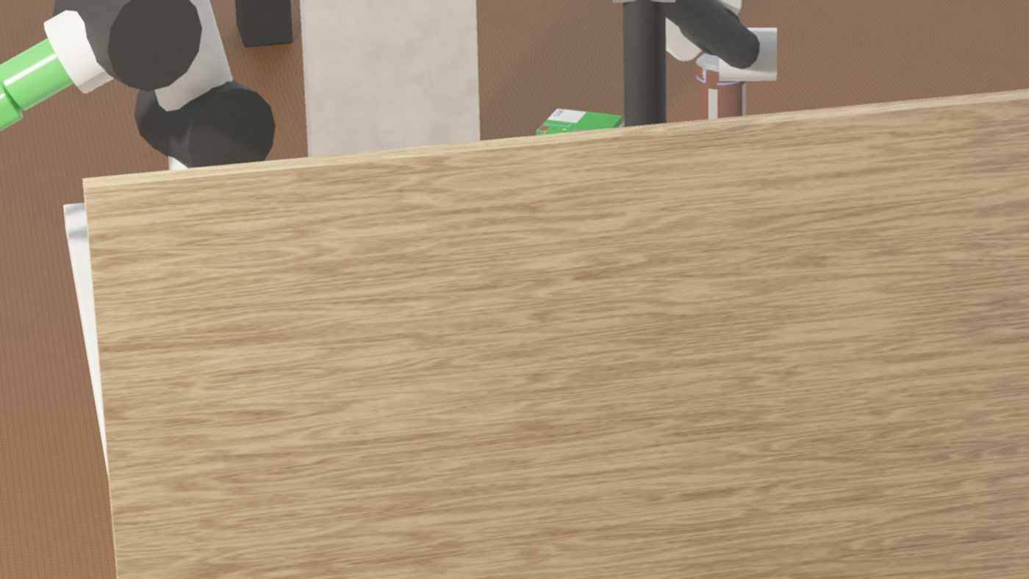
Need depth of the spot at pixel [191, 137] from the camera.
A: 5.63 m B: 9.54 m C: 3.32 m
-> C
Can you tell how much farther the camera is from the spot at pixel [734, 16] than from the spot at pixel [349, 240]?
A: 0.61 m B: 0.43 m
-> A
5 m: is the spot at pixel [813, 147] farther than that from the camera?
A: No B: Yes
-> A
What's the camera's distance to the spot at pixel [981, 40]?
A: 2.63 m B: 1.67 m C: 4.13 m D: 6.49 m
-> D
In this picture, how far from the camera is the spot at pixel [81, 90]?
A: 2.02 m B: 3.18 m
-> B
